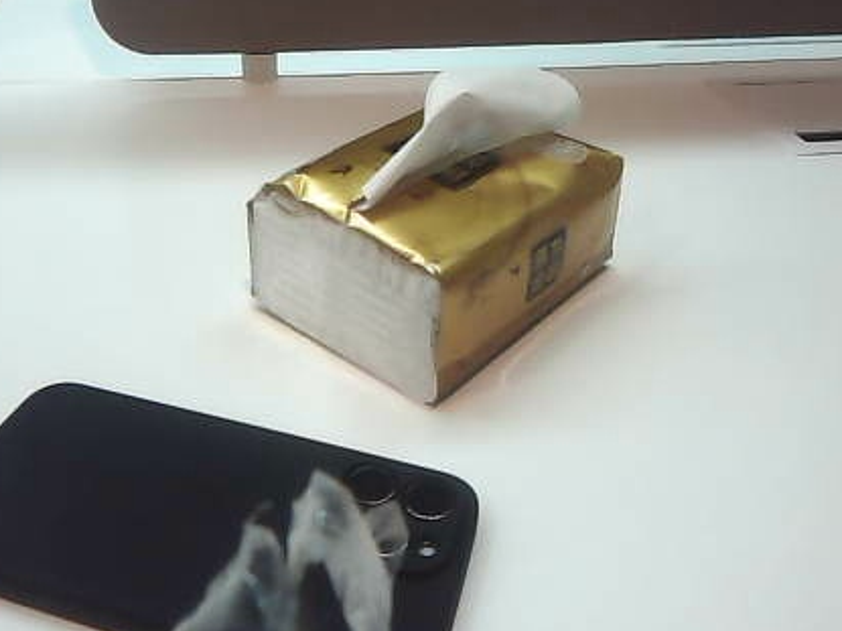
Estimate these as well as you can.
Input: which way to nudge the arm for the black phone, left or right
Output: Left
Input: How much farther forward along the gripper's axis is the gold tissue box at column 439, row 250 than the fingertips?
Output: 21.2 centimeters
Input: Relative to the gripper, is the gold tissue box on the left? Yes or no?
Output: No
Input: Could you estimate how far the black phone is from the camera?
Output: 27.8 centimeters
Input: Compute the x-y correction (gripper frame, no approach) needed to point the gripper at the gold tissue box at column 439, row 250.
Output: Right by 2.9 centimeters, down by 8.6 centimeters
